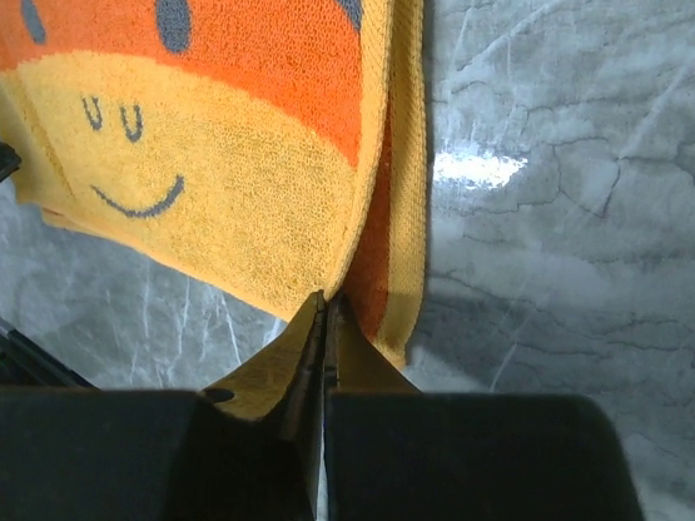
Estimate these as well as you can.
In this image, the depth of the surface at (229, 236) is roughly 17.0 centimetres.
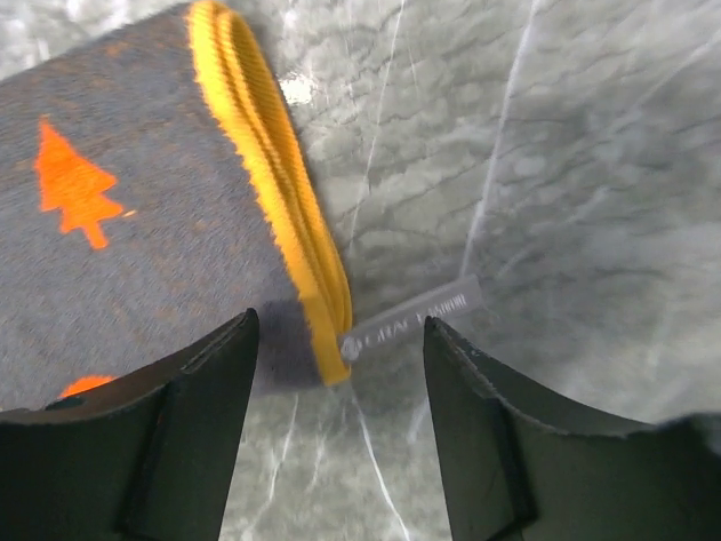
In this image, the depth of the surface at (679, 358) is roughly 16.5 centimetres.
